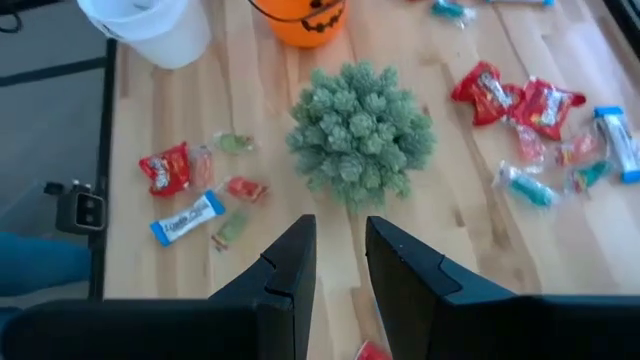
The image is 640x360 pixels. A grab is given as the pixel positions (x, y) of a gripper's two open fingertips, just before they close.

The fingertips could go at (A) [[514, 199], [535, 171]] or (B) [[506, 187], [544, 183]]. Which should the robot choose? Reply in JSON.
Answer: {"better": "A", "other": "slips"}

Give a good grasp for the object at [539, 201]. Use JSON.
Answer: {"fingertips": [[523, 203], [538, 178]]}

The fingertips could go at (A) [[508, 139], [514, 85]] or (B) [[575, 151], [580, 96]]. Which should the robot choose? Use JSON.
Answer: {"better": "A", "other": "off_balance"}

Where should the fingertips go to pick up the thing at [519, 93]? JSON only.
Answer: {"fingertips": [[504, 141], [522, 82]]}

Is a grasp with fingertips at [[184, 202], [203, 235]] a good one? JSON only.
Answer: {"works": true}

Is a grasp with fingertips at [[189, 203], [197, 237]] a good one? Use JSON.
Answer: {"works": true}

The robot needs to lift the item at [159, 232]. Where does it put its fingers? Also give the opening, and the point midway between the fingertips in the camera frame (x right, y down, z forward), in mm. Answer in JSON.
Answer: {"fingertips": [[184, 205], [198, 236]], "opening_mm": 48, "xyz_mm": [-163, 54, 418]}

